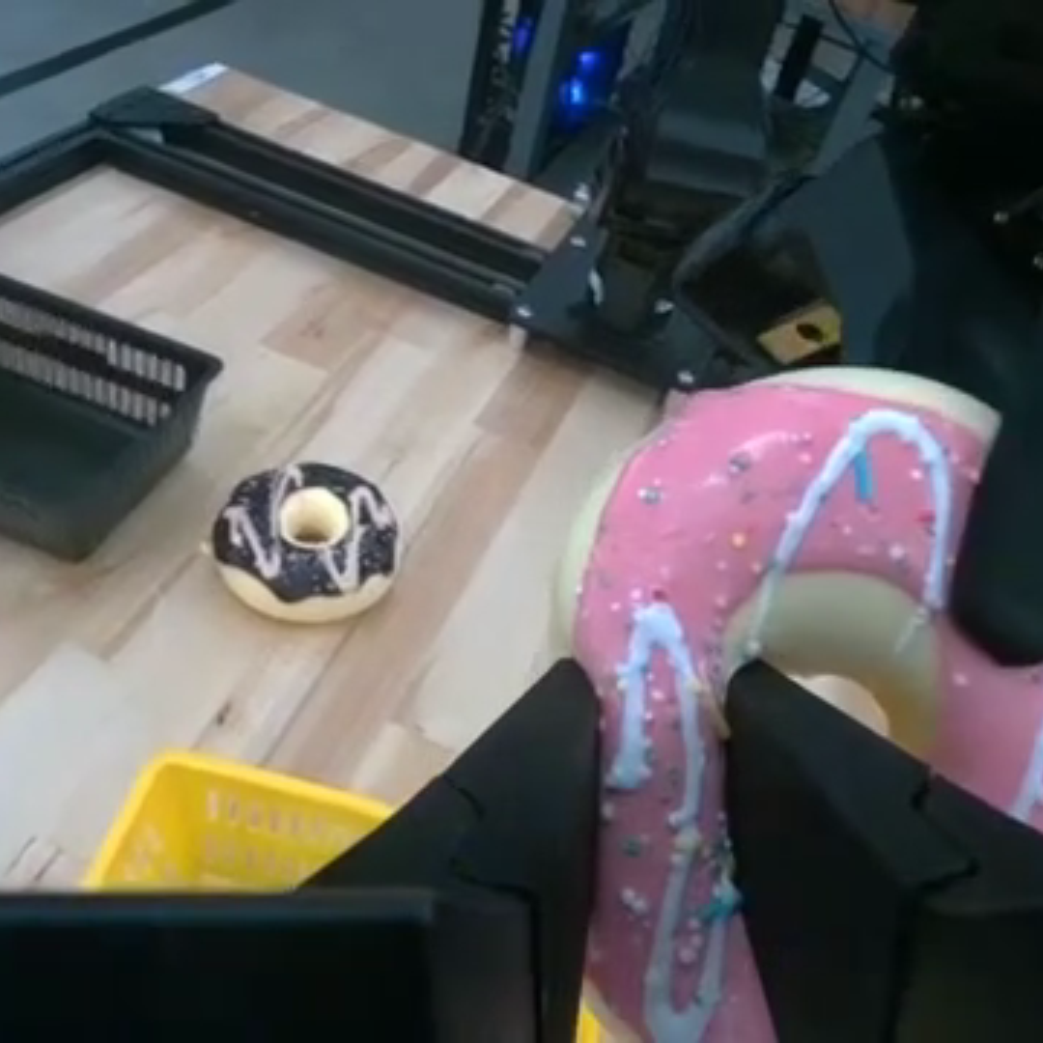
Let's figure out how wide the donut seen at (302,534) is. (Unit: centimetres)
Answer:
Approximately 7.9 centimetres
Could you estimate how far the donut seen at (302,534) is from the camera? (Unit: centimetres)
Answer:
Approximately 41.8 centimetres
